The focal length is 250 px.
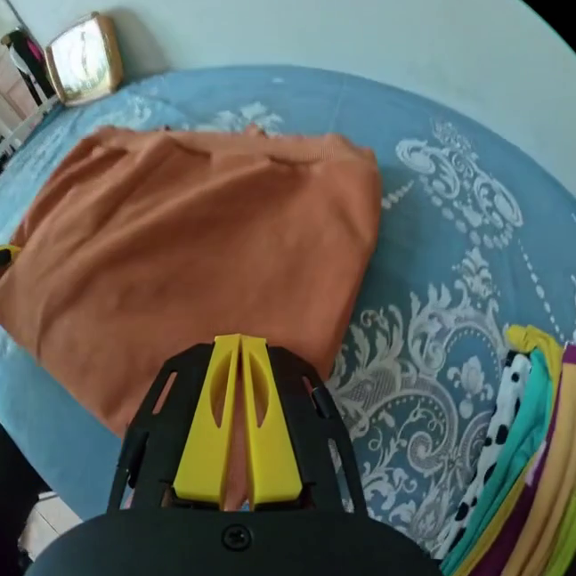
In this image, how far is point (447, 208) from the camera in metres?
0.26

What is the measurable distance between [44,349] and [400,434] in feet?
1.00

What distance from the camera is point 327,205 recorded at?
0.716ft

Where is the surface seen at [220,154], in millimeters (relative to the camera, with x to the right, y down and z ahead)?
(-68, -152, 258)

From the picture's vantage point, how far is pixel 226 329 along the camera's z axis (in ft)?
0.56

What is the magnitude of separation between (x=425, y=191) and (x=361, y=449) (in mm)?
275

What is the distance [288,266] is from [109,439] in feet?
0.66

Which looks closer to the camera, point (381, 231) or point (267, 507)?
point (267, 507)

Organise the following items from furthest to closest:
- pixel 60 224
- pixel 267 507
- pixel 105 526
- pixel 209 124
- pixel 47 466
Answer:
pixel 209 124, pixel 60 224, pixel 47 466, pixel 267 507, pixel 105 526

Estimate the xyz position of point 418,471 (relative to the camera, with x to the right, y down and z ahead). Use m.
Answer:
(0.106, 0.127, 0.142)

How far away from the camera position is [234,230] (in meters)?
0.21

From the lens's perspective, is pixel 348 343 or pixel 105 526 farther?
pixel 348 343

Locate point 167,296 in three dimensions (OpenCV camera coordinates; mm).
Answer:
(-91, 3, 176)

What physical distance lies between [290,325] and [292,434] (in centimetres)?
10.5

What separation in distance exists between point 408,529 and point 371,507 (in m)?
0.04

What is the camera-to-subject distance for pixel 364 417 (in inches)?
6.38

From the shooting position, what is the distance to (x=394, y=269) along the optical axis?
0.22 metres

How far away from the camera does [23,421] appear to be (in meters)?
0.14

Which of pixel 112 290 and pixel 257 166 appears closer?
pixel 112 290

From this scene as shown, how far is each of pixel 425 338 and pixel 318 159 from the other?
0.630 ft

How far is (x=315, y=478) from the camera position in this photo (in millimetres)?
55

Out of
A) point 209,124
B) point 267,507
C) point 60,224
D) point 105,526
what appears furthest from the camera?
point 209,124

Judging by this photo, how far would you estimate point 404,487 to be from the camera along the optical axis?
0.449ft
